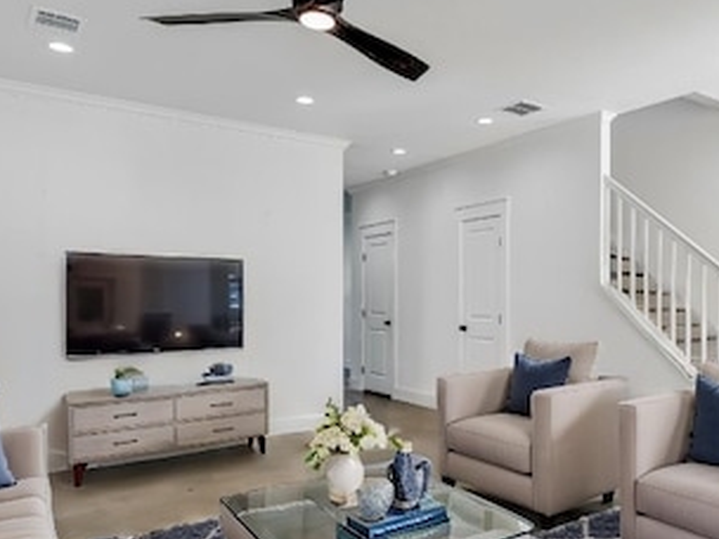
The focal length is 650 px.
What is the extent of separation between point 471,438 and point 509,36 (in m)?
2.22

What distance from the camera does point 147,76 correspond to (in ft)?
14.5

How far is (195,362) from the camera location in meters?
5.15

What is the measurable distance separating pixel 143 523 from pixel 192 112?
3021 mm

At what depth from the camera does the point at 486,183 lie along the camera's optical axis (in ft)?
19.9

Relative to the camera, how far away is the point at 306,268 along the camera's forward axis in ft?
18.7

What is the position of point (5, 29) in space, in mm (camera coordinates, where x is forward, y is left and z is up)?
(3773, 1818, 1252)

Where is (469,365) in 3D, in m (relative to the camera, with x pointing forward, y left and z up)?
(6.16, -1.09, -0.93)

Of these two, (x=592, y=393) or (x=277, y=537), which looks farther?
(x=592, y=393)

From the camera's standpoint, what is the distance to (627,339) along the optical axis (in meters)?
4.56

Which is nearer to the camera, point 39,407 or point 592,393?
point 592,393

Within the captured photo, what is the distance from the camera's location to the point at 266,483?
4.09 meters

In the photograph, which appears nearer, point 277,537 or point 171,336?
point 277,537

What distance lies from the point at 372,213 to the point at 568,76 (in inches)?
157

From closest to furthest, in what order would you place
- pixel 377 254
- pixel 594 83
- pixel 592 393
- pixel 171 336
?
pixel 592 393
pixel 594 83
pixel 171 336
pixel 377 254

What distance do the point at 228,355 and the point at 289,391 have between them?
0.62 meters

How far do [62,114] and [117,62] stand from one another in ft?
2.88

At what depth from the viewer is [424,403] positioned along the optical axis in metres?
6.72

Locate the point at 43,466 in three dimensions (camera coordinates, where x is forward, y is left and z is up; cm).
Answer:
(303, 135, -87)

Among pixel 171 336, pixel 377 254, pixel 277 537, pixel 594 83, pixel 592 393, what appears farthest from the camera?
pixel 377 254

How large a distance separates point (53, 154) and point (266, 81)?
157 cm

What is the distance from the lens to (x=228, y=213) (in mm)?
5367

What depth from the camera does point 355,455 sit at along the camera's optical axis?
2.51 metres
